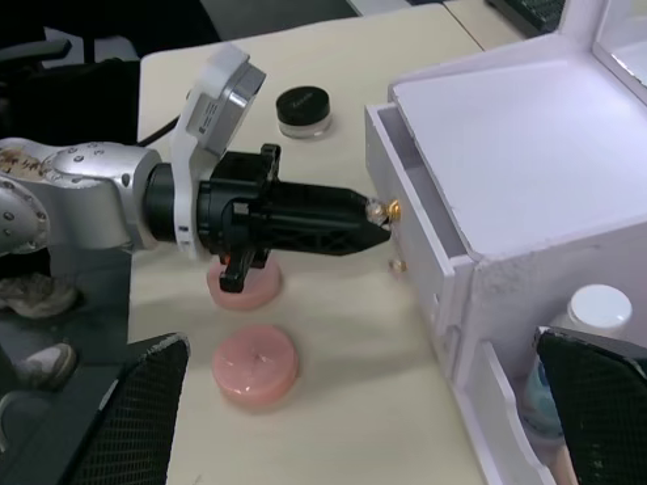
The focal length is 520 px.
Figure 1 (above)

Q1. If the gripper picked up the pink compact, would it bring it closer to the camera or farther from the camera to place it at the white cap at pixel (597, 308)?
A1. closer

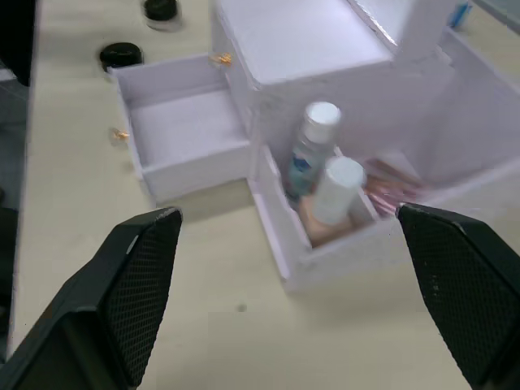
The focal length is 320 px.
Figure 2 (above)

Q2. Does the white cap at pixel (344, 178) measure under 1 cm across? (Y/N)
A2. N

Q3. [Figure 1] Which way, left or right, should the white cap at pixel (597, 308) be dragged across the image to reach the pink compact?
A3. left

